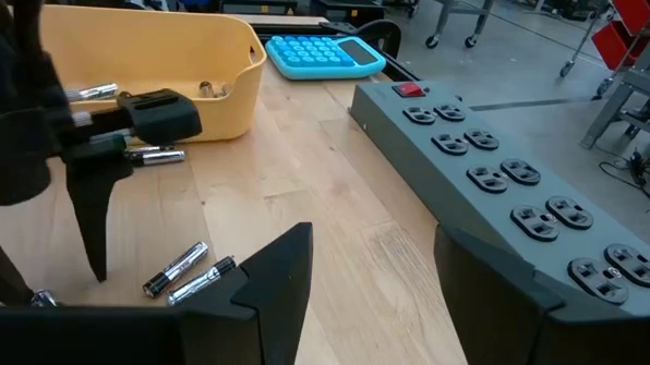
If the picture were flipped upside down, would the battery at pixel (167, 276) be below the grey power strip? no
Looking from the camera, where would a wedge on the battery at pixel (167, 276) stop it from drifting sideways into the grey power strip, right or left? right
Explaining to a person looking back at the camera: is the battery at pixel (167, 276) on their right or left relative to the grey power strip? right
